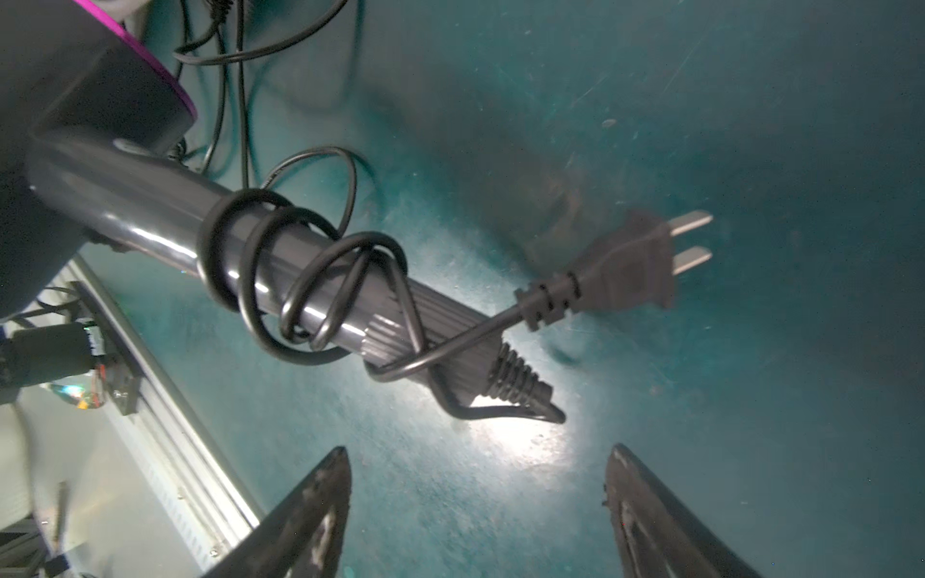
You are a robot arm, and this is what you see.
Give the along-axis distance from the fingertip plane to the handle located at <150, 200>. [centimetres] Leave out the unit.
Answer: 4.7
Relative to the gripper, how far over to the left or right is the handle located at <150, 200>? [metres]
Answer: left by 0.111
